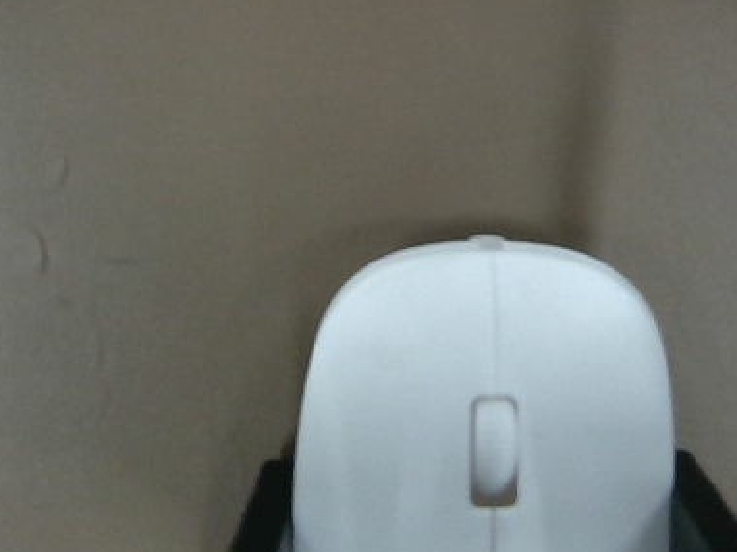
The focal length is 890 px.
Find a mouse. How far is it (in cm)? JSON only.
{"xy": [483, 487], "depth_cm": 13.0}
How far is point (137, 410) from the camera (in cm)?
14.8
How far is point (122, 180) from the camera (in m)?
0.140
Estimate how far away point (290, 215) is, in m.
0.143
